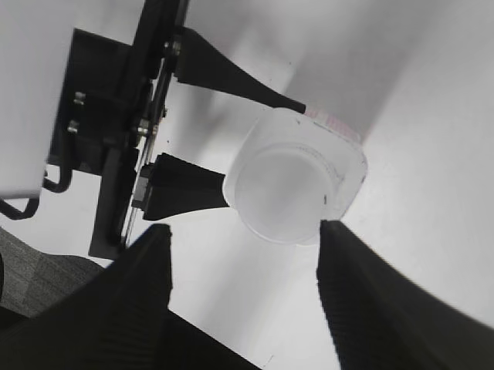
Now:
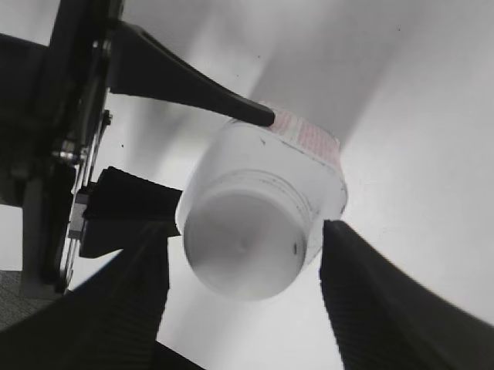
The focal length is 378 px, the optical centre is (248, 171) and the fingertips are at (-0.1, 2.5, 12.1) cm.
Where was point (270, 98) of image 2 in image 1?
[300, 97]
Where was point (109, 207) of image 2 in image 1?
[167, 181]
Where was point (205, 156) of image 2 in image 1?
[248, 137]
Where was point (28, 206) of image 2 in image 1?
[107, 173]
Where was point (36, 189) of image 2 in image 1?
[115, 158]
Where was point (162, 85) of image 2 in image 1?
[218, 76]
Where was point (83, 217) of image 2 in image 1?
[146, 187]
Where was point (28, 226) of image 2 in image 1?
[104, 191]
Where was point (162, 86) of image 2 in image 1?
[218, 77]
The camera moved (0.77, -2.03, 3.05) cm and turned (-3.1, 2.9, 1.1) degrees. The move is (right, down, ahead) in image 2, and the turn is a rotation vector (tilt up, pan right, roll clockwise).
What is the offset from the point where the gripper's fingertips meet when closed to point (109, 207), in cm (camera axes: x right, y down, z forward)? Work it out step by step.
Same point in image 1: (167, 181)
Lens distortion: small
Corrected for the turn = (167, 181) rotated by (3.1, -2.9, -1.1) degrees = (147, 162)
Shift in y = 162 − 207 = -45 px
Pixels from centre = 162 − 171 = -9 px
Depth = (focal length × move down − pixels from centre × move ahead) ÷ shift = (378 × (-2.03) − (-9) × 3.05) ÷ (-45) = (-767.34 − (-27.45)) ÷ (-45) = -739.89 ÷ (-45) = 16.4 cm
Right of the camera = (x − centre x) × depth ÷ focal length = (109 − 248) × 16.4 ÷ 378 = -6.0 cm
Down from the camera = (y − centre y) × depth ÷ focal length = (207 − 171) × 16.4 ÷ 378 = 1.6 cm
Offset = (right, down, depth) − fingertips = (-6.0, 1.6, 16.4) − (-0.1, 2.5, 12.1) = (-5.9, -0.9, 4.3) cm
Between the fingers? no
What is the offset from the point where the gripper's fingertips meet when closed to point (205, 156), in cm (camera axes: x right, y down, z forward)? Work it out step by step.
Same point in image 1: (248, 137)
Lens distortion: small
Corrected for the turn = (248, 137) rotated by (3.1, -2.9, -1.1) degrees = (228, 116)
Shift in y = 116 − 156 = -40 px
Pixels from centre = 116 − 171 = -55 px
Depth = (focal length × move down − pixels from centre × move ahead) ÷ shift = (378 × (-2.03) − (-55) × 3.05) ÷ (-40) = (-767.34 − (-167.75)) ÷ (-40) = -599.59 ÷ (-40) = 15.0 cm
Right of the camera = (x − centre x) × depth ÷ focal length = (205 − 248) × 15.0 ÷ 378 = -1.7 cm
Down from the camera = (y − centre y) × depth ÷ focal length = (156 − 171) × 15.0 ÷ 378 = -0.6 cm
Offset = (right, down, depth) − fingertips = (-1.7, -0.6, 15.0) − (-0.1, 2.5, 12.1) = (-1.6, -3.1, 2.9) cm
Between the fingers? no
